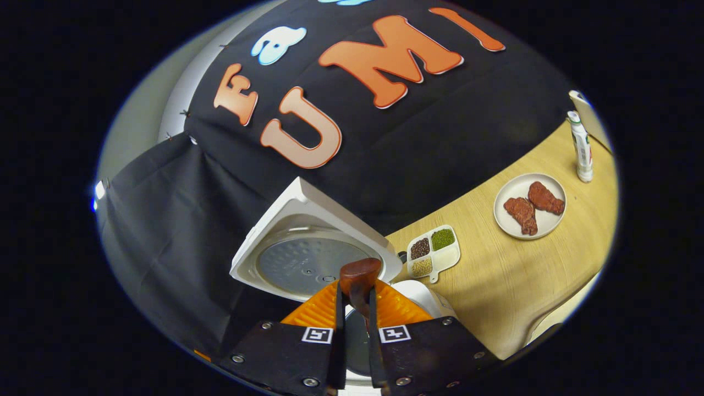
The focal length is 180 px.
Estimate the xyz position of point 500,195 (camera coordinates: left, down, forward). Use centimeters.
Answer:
(-42.0, -2.0, 36.9)

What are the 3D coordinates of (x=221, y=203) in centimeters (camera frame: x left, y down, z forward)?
(62.4, 0.8, 65.6)

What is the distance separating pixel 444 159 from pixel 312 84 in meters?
0.549

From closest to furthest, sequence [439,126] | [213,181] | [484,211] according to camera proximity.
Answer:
[484,211] < [439,126] < [213,181]

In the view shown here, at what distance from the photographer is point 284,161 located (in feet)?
2.295

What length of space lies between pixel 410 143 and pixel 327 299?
22.56 inches

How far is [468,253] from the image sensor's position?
0.367 meters

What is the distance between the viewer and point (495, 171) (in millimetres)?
502

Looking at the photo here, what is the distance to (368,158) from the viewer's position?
62.2 cm

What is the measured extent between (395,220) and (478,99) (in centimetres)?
68.4

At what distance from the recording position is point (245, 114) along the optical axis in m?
0.552

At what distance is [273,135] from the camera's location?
618 millimetres

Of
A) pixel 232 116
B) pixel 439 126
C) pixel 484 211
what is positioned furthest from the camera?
pixel 232 116

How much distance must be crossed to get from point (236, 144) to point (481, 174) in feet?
3.497

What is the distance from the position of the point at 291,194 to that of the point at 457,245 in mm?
443

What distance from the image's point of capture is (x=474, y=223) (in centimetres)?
42.0

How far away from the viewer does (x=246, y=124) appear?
586mm

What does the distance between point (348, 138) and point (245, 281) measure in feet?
1.850

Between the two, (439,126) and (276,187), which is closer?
(439,126)

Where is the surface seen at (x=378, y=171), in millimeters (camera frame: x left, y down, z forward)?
(-93, -128, 651)

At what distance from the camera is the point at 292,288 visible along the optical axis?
254mm

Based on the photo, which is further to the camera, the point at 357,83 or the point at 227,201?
the point at 227,201

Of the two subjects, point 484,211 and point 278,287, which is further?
point 484,211
